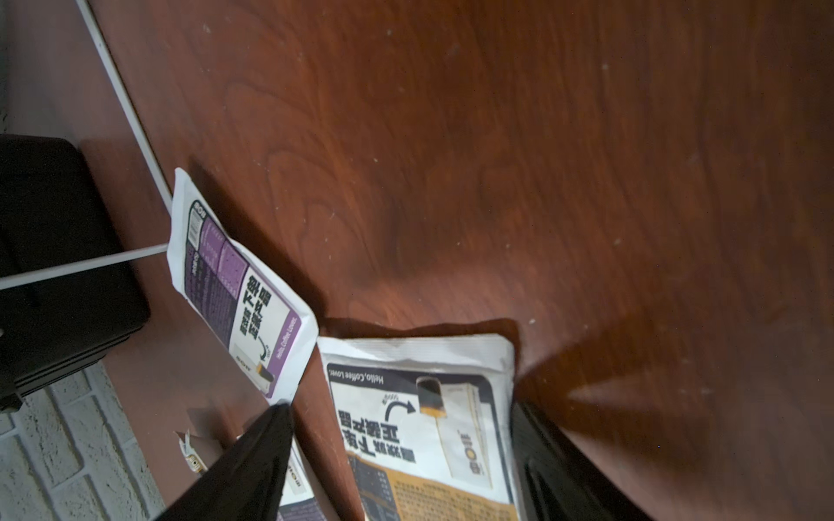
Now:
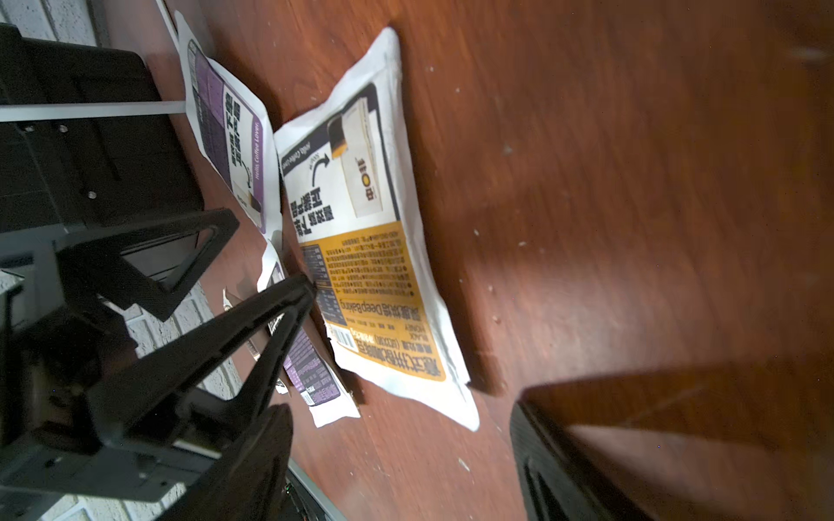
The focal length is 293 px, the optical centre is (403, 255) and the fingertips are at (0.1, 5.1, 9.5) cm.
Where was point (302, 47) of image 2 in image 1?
[373, 280]
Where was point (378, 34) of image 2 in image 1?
[487, 331]
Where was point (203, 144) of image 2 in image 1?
[184, 286]
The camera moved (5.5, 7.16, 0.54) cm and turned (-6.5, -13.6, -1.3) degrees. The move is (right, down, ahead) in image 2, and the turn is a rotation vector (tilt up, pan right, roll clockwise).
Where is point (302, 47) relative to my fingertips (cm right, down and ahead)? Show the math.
In image 1: (373, 280)
Lens distortion: small
Without the rotation = (373, 280) rotated by (6.5, 13.6, 1.3) degrees = (443, 247)
Disparity in y = 247 − 47 = 200 px
Pixels from centre = 247 − 255 = -8 px
Depth = (focal length × move down − pixels from centre × move ahead) / disparity = (293 × 7.16 − (-8) × 0.54) / 200 = (2097.88 − (-4.32)) / 200 = 2102.2 / 200 = 10.5 cm
Right of the camera ≈ -3.6 cm
Down from the camera ≈ -7.0 cm
Offset = (right, down, depth) − fingertips = (-3.6, -7.0, 10.5) − (0.1, 5.1, 9.5) = (-3.7, -12.1, 1.0) cm
Between the fingers? no
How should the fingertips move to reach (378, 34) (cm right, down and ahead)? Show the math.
In image 1: (487, 331)
Lens distortion: small
Without the rotation = (487, 331) rotated by (6.5, 13.6, 1.3) degrees = (565, 305)
Disparity in y = 305 − 34 = 271 px
Pixels from centre = 305 − 255 = 50 px
Depth = (focal length × move down − pixels from centre × move ahead) / disparity = (293 × 7.16 − 50 × 0.54) / 271 = (2097.88 − 27) / 271 = 2070.88 / 271 = 7.6 cm
Right of the camera ≈ -0.6 cm
Down from the camera ≈ -5.4 cm
Offset = (right, down, depth) − fingertips = (-0.6, -5.4, 7.6) − (0.1, 5.1, 9.5) = (-0.7, -10.5, -1.9) cm
Between the fingers? no
